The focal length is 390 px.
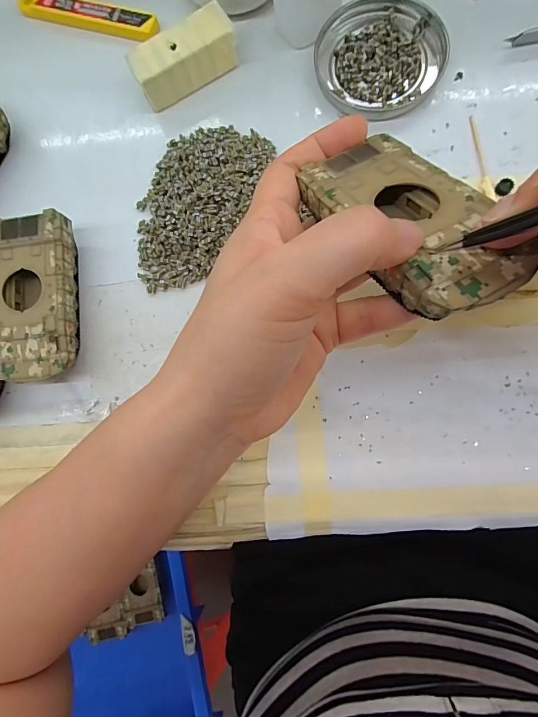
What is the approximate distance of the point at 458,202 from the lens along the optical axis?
5.81 inches

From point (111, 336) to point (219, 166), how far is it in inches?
4.97

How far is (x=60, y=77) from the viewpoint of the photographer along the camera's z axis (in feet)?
0.861

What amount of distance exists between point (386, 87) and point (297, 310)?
0.687ft

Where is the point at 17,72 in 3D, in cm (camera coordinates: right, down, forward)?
(-17.3, -19.7, 26.4)

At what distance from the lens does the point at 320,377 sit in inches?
8.90

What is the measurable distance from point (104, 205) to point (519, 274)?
236mm

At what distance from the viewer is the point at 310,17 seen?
232 mm

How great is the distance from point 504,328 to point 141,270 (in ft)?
0.719

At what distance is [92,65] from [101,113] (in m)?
0.033

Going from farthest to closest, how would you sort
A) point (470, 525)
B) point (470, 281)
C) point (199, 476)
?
point (470, 525)
point (199, 476)
point (470, 281)

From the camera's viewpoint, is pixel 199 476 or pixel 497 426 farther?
pixel 497 426

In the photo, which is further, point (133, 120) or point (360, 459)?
point (133, 120)

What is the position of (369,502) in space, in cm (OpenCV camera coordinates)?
(5.6, 8.0, 21.6)

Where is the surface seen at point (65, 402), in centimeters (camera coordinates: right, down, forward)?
(-12.6, 2.7, 24.0)

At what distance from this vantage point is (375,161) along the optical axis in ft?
0.550

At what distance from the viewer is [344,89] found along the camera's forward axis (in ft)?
0.796

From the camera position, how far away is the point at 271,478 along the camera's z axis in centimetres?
21.8

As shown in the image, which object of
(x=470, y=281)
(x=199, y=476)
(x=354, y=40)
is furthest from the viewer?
(x=354, y=40)

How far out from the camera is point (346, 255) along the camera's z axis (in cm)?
11.3

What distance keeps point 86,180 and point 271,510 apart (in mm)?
239

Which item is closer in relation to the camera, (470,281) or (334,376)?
(470,281)

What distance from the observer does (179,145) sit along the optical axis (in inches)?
9.69
